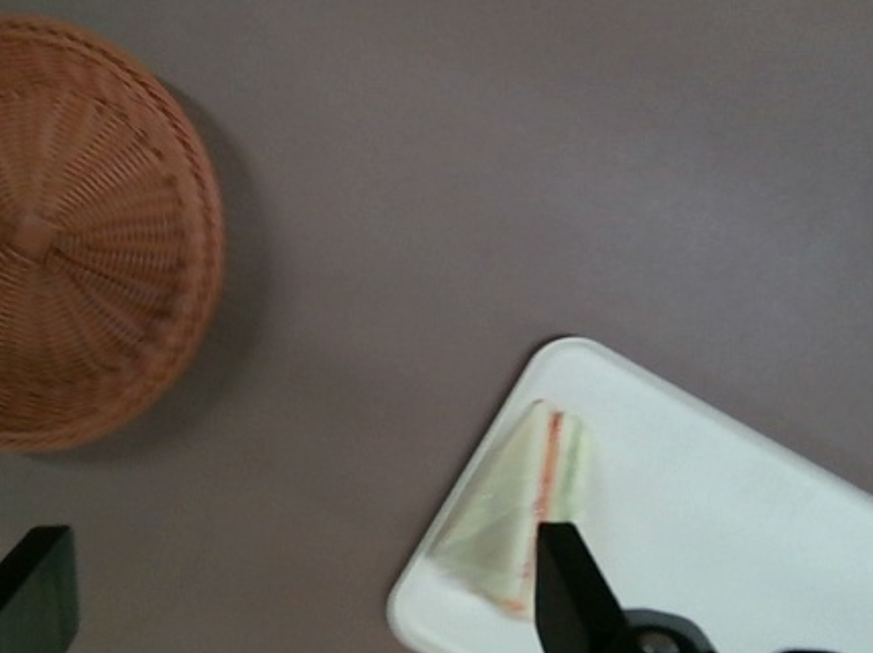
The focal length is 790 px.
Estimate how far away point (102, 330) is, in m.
0.571
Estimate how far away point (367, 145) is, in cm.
56.8
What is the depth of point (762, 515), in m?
0.575
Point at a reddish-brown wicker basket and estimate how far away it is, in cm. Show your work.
Pixel: (9, 230)
Edges: (10, 17), (10, 448)
Span in pixels = 448 - 17 = 431 px
Physical span ≈ 29.1 cm
Distance = focal length × physical span / span in pixels = 790 × 29.1 / 431 = 53.3 cm
